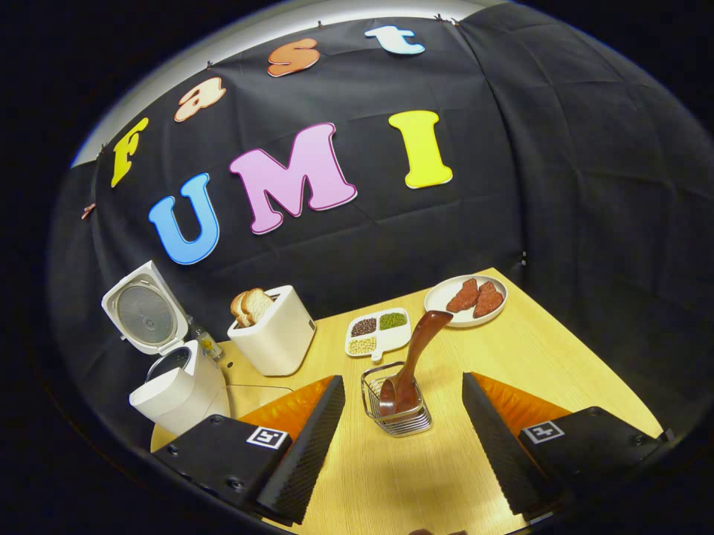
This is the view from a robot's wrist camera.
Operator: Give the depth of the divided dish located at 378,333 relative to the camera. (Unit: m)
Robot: 0.530 meters
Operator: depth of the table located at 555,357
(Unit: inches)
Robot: 10.5 inches
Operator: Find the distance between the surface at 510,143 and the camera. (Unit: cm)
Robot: 61.1 centimeters
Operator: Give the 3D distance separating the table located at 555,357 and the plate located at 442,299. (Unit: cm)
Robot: 32.8 centimeters
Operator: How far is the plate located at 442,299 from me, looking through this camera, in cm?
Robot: 56.5 centimeters
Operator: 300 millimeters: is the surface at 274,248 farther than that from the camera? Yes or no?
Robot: yes
